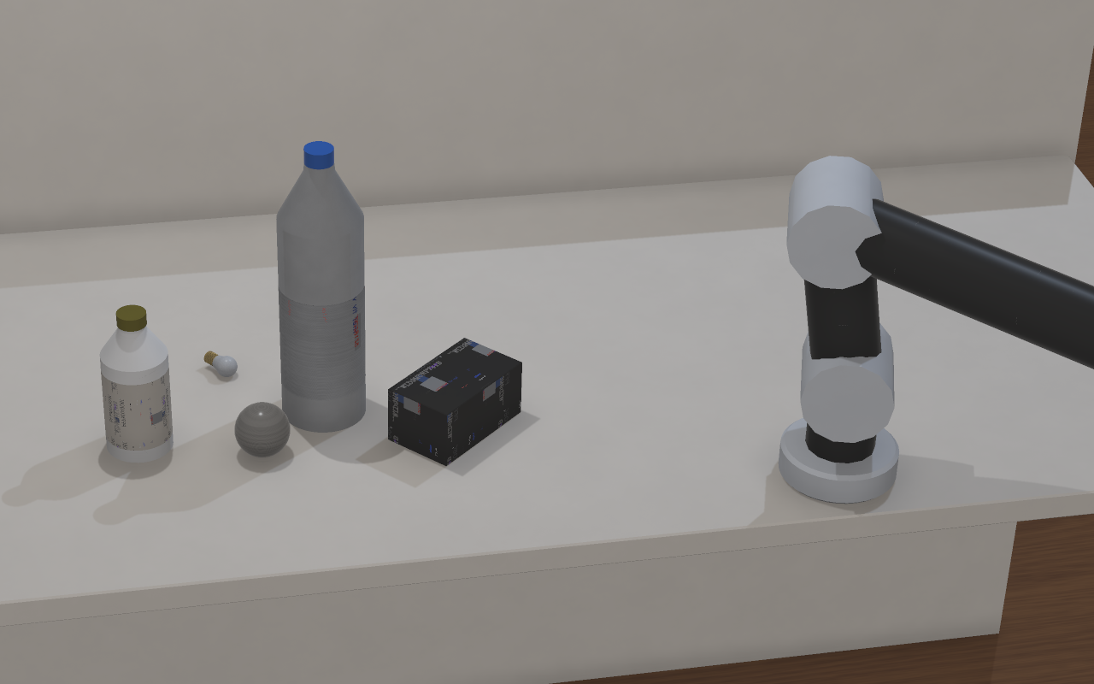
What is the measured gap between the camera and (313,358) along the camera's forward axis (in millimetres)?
2580

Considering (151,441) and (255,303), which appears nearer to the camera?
(151,441)

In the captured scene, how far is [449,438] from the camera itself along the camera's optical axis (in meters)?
2.569

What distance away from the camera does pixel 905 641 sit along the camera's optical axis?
3.591m

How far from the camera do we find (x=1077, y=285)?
232.3 centimetres

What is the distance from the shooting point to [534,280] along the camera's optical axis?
2.901m

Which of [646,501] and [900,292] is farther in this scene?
[900,292]

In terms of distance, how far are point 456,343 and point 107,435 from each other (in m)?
0.376

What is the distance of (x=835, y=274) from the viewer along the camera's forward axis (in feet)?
7.929

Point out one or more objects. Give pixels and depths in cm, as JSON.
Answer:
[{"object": "bulb", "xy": [221, 363], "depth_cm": 269.8}]

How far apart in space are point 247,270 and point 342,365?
1.157 feet

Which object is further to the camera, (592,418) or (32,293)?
(32,293)

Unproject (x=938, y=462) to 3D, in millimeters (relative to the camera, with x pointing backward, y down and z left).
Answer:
(-2617, 124, -405)

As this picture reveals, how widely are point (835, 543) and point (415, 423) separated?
104.9 centimetres

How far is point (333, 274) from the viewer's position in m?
2.529

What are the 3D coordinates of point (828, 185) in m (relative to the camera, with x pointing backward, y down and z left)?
(-2.410, -0.149, -0.269)

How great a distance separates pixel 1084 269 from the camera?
295.9 cm

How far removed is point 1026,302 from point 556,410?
22.32 inches
